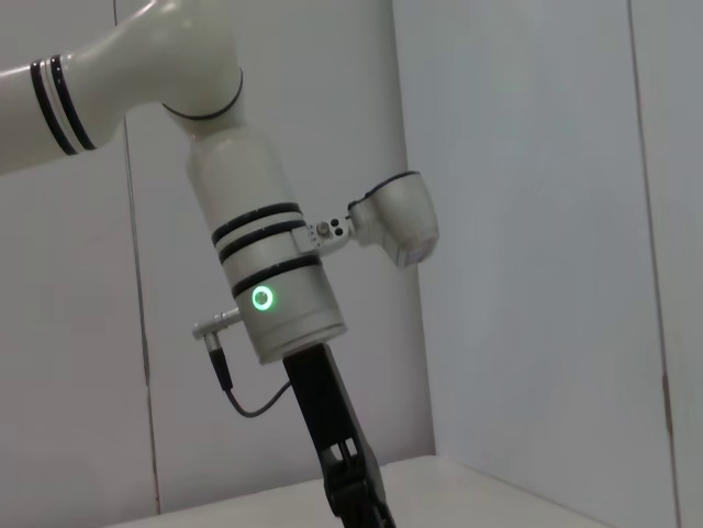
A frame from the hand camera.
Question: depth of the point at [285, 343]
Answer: Looks like 363 mm.

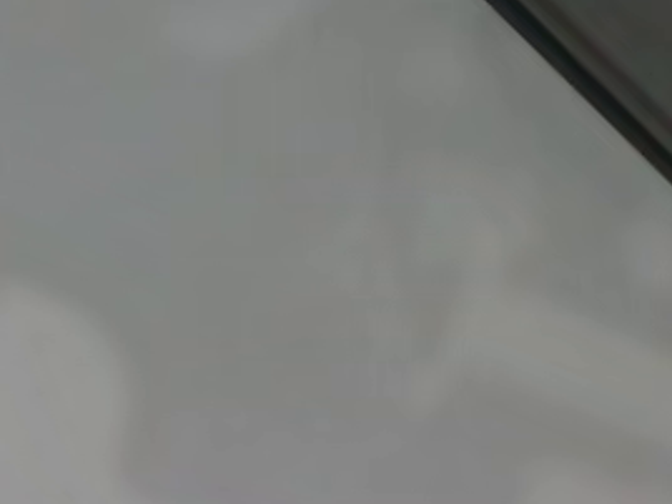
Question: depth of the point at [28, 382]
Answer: Looks like 269 mm.

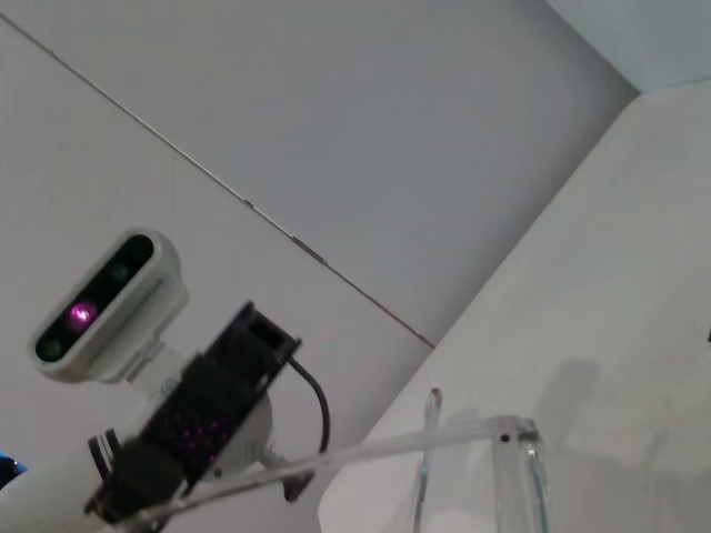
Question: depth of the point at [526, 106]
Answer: Looks like 740 mm.

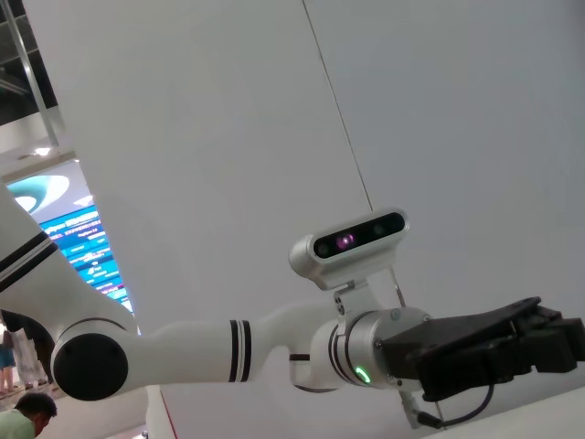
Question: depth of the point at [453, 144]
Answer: Looks like 771 mm.

